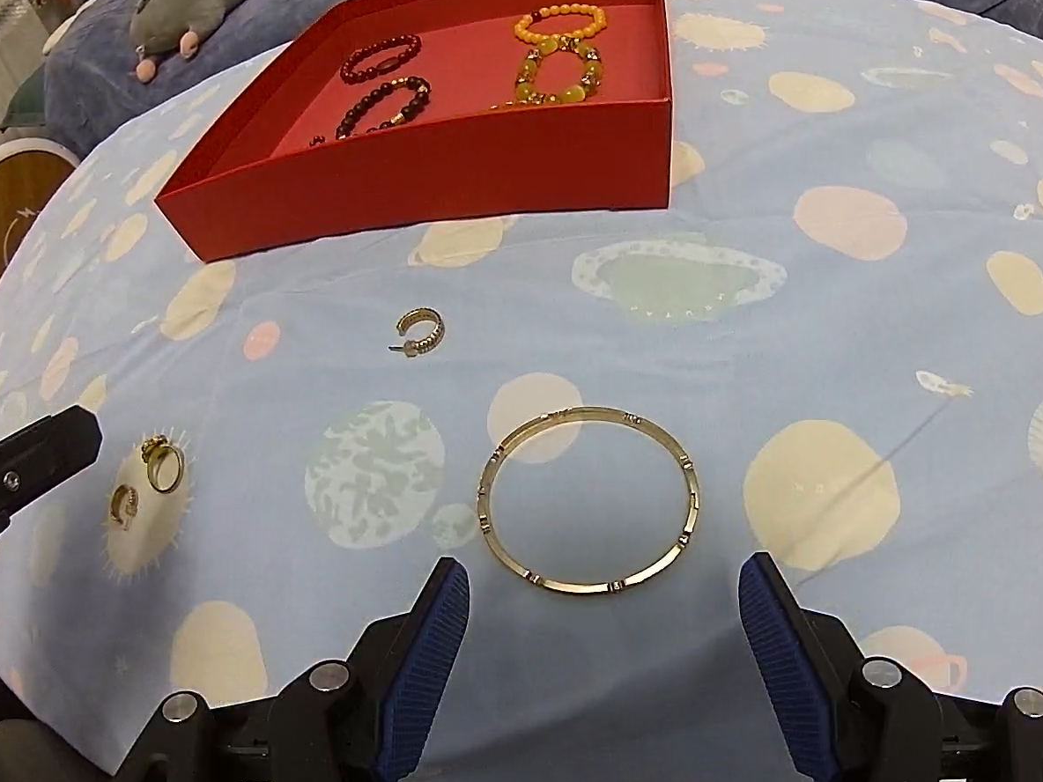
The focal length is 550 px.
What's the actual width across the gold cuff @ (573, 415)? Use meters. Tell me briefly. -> The real-world width of the gold cuff @ (573, 415) is close to 0.062 meters.
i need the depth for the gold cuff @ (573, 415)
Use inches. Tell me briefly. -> From the lens, the gold cuff @ (573, 415) is about 6.4 inches away.
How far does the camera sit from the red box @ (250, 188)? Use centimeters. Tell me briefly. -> Seen from the camera, the red box @ (250, 188) lies at a depth of 17.8 centimeters.
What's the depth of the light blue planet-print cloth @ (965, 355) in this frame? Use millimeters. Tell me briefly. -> The z-distance from the camera to the light blue planet-print cloth @ (965, 355) is 158 millimeters.
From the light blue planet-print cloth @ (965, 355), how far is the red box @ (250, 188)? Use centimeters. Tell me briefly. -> The distance from the light blue planet-print cloth @ (965, 355) to the red box @ (250, 188) is 28.5 centimeters.
